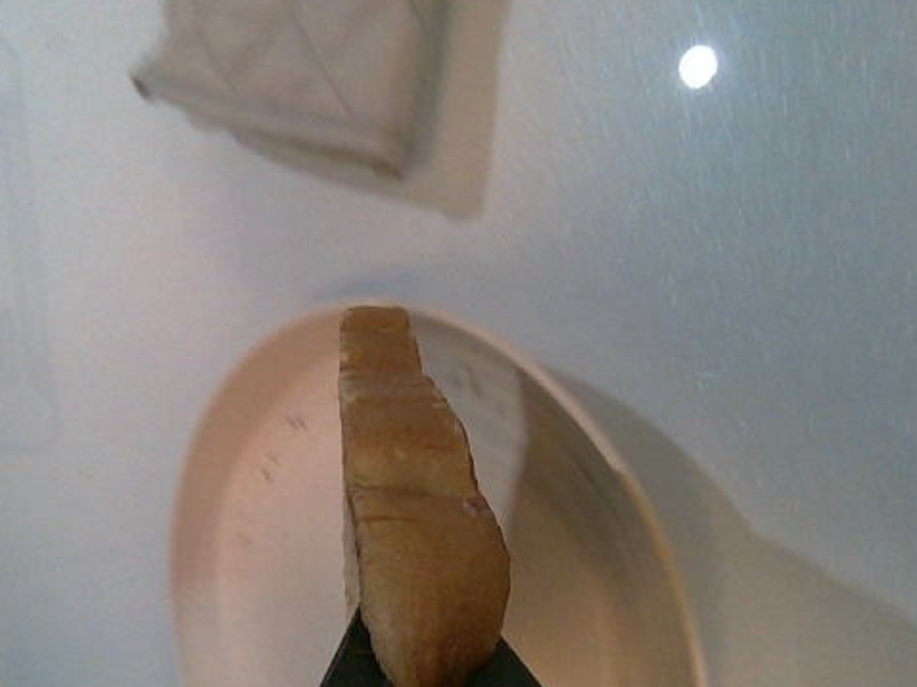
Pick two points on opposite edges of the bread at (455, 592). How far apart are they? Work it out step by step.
Real size ~ 1.7 cm
Opposite edges: (359, 605), (509, 585)
Size in pixels = sqrt((509 - 359)**2 + (605 - 585)**2) = 151 px
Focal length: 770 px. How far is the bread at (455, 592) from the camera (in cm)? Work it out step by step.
Distance from the camera = focal length * real size / size in pixels = 770 * 1.7 / 151 = 8.7 cm
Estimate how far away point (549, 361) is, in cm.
23.0
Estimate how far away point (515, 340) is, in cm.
23.8
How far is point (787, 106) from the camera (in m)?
0.18
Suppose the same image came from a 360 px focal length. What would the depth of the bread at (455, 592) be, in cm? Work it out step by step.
Distance from the camera = focal length * real size / size in pixels = 360 * 1.7 / 151 = 4.1 cm
